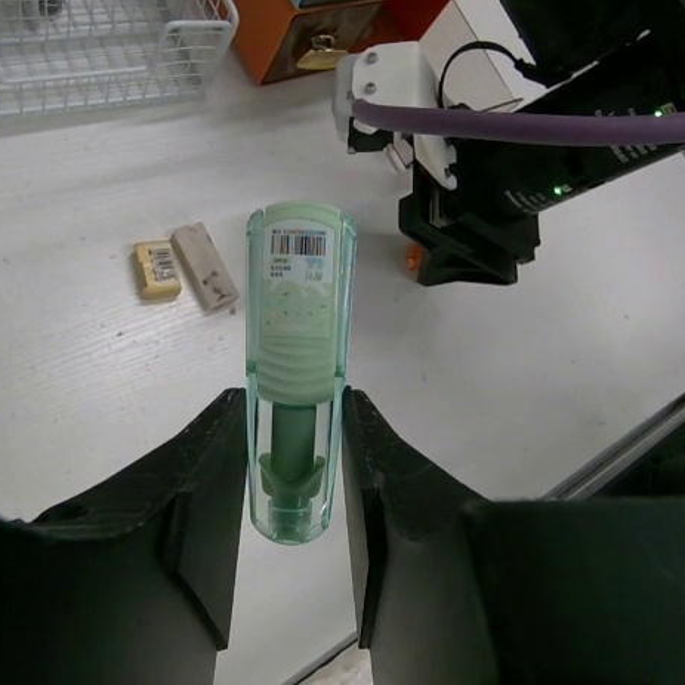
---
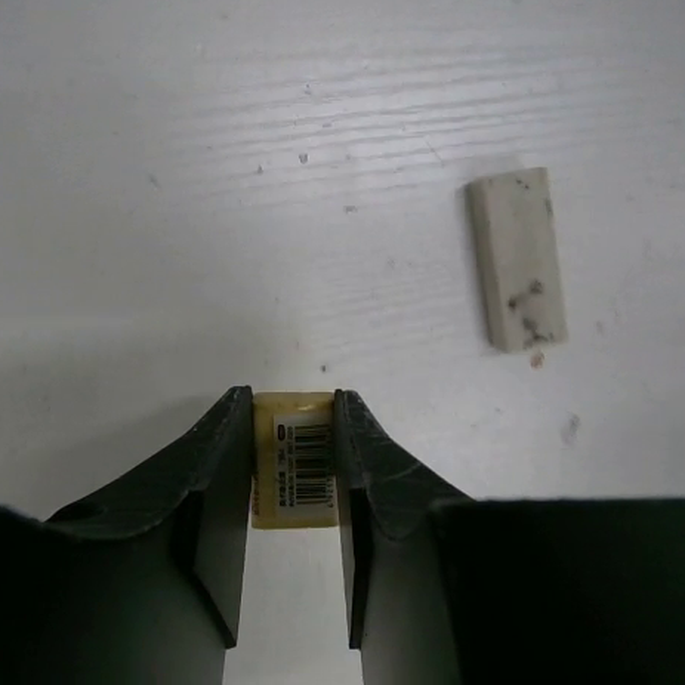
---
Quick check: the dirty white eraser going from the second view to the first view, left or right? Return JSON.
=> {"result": "left"}
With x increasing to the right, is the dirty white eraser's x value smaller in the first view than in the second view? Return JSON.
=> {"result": "yes"}
